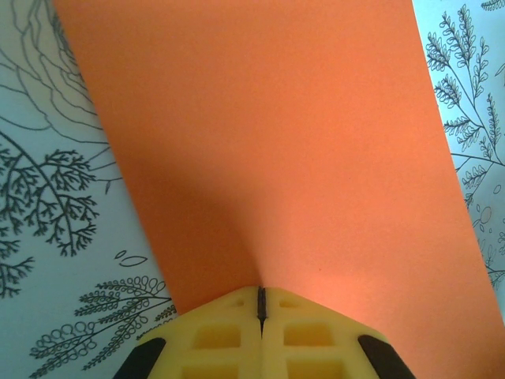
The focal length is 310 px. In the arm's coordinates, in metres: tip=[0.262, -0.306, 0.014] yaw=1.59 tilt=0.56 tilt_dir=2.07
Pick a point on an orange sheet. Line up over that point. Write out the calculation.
Orange sheet: pixel (272, 126)
Spot straight below the gripper: (261, 302)
Gap right in the image ≈ 0.004 m
Gap up in the image ≈ 0.053 m
Image right, in the arm's axes = (cos(yaw), sin(yaw)) = (cos(1.59), sin(1.59)) = (-0.019, 1.000)
Image up, in the arm's axes = (-sin(yaw), cos(yaw)) = (-1.000, -0.019)
Move = gap right × image right + gap up × image up = 0.004 × (-0.019, 1.000) + 0.053 × (-1.000, -0.019) = (-0.053, 0.003) m
New position = tip + move = (0.262, -0.306) + (-0.053, 0.003) = (0.209, -0.303) m
Length of the move = √((-0.053)² + 0.003²) = 0.053 m
Lined up already (within 0.02 m)? 0.053 ≥ 0.02, so no
